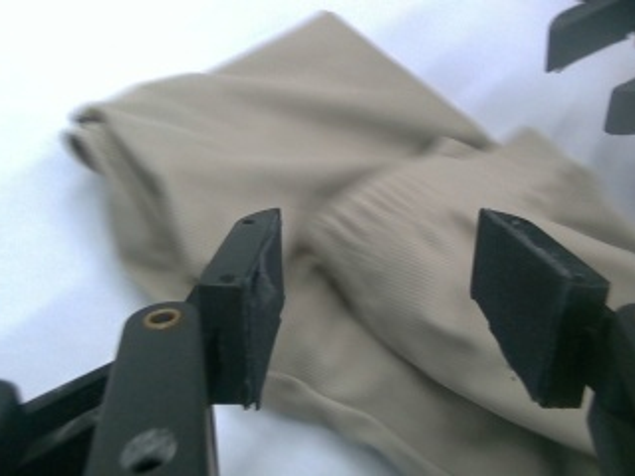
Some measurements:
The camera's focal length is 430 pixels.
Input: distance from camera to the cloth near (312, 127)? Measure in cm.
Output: 21.5
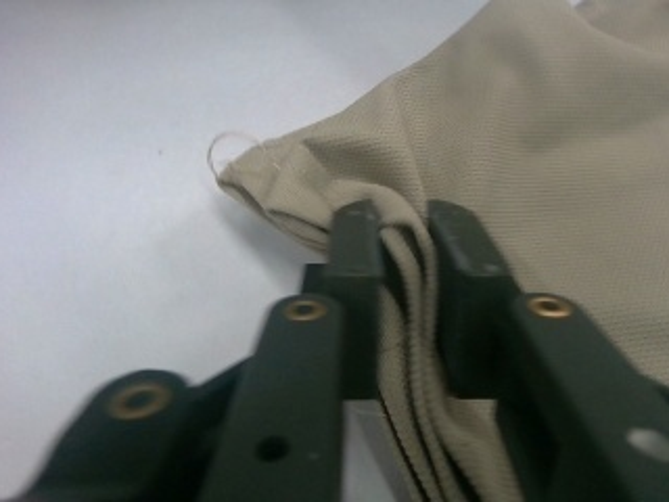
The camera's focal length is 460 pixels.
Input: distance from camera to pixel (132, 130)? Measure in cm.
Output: 14.6
